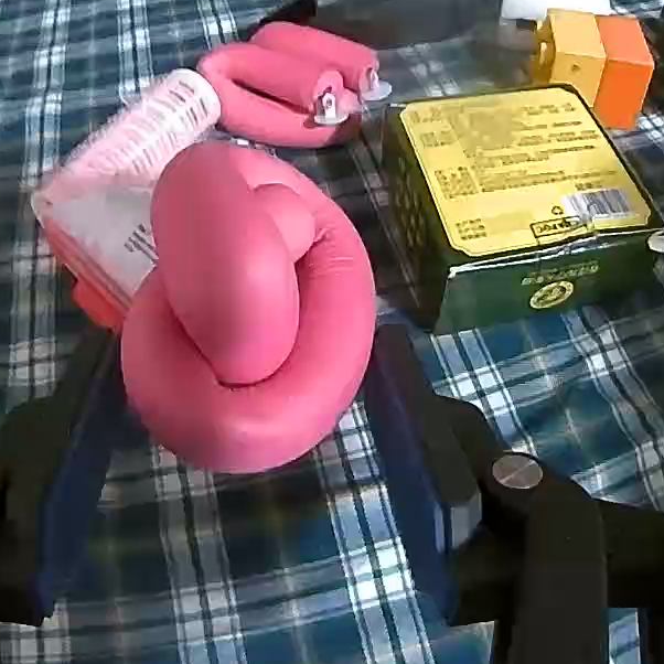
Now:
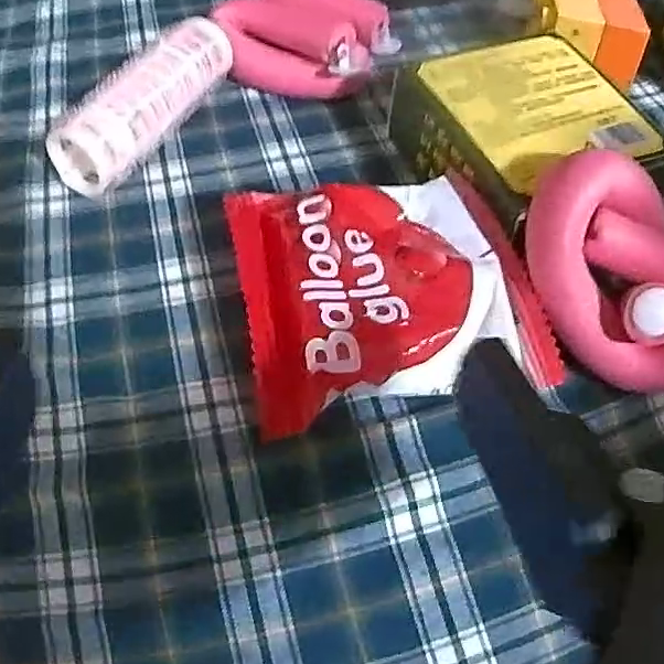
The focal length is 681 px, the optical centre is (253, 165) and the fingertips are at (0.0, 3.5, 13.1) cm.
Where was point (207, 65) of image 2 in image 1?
[193, 118]
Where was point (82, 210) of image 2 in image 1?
[66, 268]
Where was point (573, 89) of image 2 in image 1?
[560, 148]
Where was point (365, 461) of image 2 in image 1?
[331, 528]
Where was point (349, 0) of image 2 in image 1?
[336, 46]
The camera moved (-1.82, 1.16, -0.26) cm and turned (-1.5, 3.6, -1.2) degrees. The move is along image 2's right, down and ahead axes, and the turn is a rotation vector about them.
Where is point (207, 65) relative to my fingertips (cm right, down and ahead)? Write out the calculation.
Same point in image 1: (193, 118)
Lens distortion: small
Without the rotation = (193, 118) rotated by (1.5, -3.6, 1.2) degrees = (151, 98)
Shift in x = 151 - 207 = -56 px
Pixels from centre = 151 - 253 = -102 px
Depth = (focal length · move right - pixels from centre · move ahead) / shift = (681 · (-1.82) - (-102) · (-0.26)) / (-56) = (-1239.42 - 26.52) / (-56) = -1265.94 / (-56) = 22.6 cm
Right of the camera = (x - centre x) · depth / focal length = (207 - 253) · 22.6 / 681 = -1.5 cm
Down from the camera = (y - centre y) · depth / focal length = (65 - 165) · 22.6 / 681 = -3.3 cm
Offset = (right, down, depth) - fingertips = (-1.5, -3.3, 22.6) - (0.0, 3.5, 13.1) = (-1.5, -6.8, 9.5) cm
Would the fingertips close on that exact spot? no
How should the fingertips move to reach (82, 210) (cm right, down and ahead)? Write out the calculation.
Same point in image 1: (66, 268)
Lens distortion: small
Without the rotation = (66, 268) rotated by (1.5, -3.6, 1.2) degrees = (18, 247)
Shift in x = 18 - 82 = -64 px
Pixels from centre = 18 - 253 = -235 px
Depth = (focal length · move right - pixels from centre · move ahead) / shift = (681 · (-1.82) - (-235) · (-0.26)) / (-64) = (-1239.42 - 61.1) / (-64) = -1300.52 / (-64) = 20.3 cm
Right of the camera = (x - centre x) · depth / focal length = (82 - 253) · 20.3 / 681 = -5.1 cm
Down from the camera = (y - centre y) · depth / focal length = (210 - 165) · 20.3 / 681 = 1.3 cm
Offset = (right, down, depth) - fingertips = (-5.1, 1.3, 20.3) - (0.0, 3.5, 13.1) = (-5.1, -2.2, 7.2) cm
Would the fingertips close on that exact spot? no
